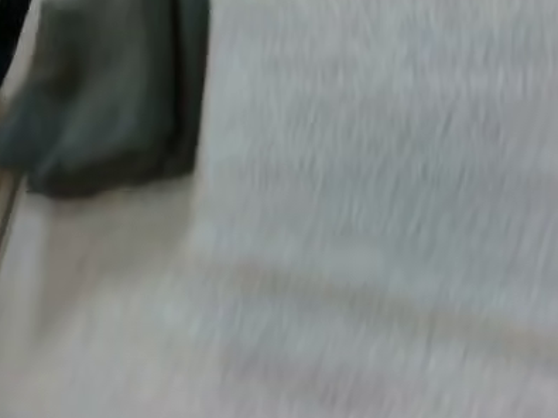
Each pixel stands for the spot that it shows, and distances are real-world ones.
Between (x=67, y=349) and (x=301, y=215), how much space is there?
8.57 inches

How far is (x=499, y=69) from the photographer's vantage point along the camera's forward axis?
0.418m

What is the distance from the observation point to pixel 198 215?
54.8cm

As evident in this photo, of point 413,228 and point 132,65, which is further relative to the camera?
point 132,65

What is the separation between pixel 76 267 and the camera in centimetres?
62.3

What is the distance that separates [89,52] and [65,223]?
0.124m

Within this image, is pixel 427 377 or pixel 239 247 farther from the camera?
pixel 239 247

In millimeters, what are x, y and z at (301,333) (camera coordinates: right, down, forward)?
(12, 67, 459)

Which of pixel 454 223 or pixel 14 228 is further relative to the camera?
pixel 14 228

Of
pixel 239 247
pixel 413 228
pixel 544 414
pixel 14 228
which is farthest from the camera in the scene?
pixel 14 228

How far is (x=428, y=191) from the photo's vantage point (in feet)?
1.400

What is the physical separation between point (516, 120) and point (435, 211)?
58mm

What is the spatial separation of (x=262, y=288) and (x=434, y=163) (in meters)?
0.127

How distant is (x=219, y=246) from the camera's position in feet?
1.728

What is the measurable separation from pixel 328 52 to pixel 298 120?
43 millimetres

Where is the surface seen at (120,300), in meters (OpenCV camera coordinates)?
(-0.105, 0.061, 0.578)

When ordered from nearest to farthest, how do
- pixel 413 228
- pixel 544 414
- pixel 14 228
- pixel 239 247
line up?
pixel 544 414 < pixel 413 228 < pixel 239 247 < pixel 14 228

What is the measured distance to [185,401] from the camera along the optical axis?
0.506 m

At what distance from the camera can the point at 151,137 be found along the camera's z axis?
0.549 m

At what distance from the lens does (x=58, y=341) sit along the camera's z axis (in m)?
0.611

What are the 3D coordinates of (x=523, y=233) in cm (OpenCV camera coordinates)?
(11.0, 1.1, 38.2)

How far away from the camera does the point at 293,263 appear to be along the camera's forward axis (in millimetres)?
480

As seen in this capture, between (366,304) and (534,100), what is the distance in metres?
0.129
